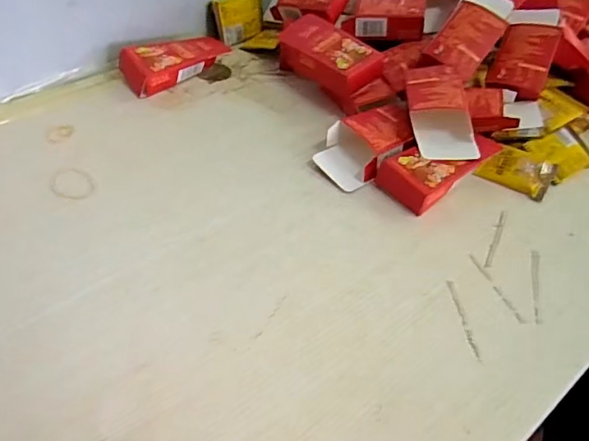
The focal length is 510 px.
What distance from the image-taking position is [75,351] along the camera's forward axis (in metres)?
0.45

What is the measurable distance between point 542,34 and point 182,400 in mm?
690

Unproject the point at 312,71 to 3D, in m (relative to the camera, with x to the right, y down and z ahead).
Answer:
(0.025, -0.204, 0.708)

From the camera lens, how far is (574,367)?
484mm

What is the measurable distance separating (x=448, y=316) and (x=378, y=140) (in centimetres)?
23.2

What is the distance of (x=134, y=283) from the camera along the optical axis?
0.51 metres

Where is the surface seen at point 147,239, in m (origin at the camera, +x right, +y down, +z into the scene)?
(-0.159, 0.020, 0.549)

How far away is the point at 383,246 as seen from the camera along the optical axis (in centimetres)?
56.6

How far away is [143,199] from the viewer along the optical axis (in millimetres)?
590

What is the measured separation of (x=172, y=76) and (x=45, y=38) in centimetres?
16.9

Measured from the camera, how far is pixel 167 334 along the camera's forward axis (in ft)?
1.53

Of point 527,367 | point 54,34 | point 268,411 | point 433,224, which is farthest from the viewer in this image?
point 54,34

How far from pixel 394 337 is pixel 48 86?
21.89 inches

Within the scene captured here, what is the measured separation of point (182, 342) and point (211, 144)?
0.29 m

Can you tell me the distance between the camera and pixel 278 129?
68.9cm

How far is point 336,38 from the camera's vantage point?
28.37 inches

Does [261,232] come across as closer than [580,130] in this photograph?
Yes

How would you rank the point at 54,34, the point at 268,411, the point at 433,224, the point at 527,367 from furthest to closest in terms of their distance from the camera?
the point at 54,34 > the point at 433,224 > the point at 527,367 > the point at 268,411

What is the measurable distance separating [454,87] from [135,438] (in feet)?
1.73

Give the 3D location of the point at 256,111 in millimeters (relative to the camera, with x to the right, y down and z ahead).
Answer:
(-53, -152, 714)

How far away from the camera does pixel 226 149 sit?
65.1cm

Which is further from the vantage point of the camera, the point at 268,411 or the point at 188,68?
the point at 188,68

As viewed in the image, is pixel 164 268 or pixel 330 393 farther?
pixel 164 268
